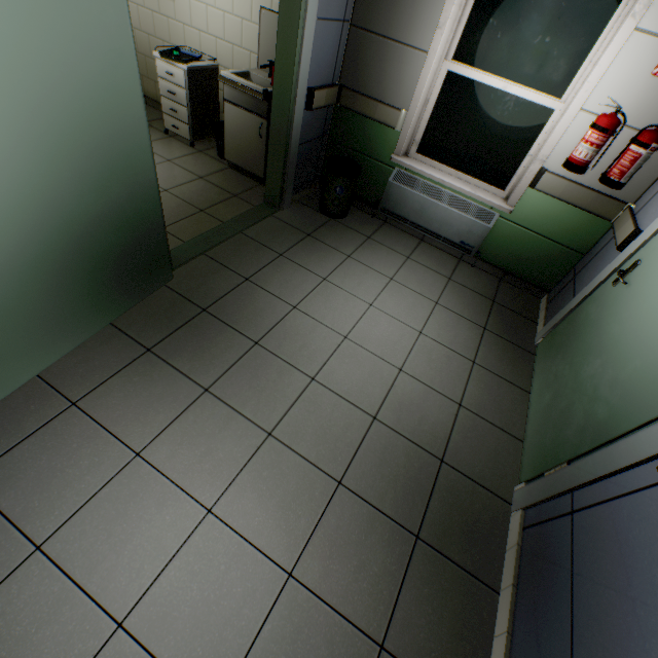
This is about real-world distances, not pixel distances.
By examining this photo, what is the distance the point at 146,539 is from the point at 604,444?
226 centimetres

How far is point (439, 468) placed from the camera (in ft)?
6.87

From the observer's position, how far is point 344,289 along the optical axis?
120 inches

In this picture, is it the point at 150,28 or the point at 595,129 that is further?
the point at 150,28

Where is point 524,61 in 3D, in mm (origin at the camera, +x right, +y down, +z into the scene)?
(1663, -2274, 2793)

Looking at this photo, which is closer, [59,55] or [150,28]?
[59,55]

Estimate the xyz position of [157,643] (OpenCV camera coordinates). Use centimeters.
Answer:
(-70, 128, 134)

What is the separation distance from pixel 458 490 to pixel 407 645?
813mm

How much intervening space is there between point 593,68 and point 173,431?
3.95 m

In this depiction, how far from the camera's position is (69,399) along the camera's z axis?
1.89 meters

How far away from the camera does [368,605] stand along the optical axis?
1.56 meters

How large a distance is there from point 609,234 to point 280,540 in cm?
361

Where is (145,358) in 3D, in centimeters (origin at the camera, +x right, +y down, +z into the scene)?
(-120, 19, 216)

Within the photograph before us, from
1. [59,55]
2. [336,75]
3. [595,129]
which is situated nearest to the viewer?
[59,55]

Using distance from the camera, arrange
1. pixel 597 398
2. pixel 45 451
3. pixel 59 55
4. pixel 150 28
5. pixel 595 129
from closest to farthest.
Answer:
pixel 59 55 < pixel 45 451 < pixel 597 398 < pixel 595 129 < pixel 150 28

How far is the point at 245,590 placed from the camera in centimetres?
150

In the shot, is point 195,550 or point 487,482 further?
point 487,482

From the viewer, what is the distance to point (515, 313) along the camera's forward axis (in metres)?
3.39

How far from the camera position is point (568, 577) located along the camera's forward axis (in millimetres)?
1409

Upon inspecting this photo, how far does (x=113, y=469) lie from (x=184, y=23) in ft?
16.1

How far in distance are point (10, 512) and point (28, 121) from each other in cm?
171

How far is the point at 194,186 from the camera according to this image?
3662mm

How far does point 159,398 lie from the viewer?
2.00m
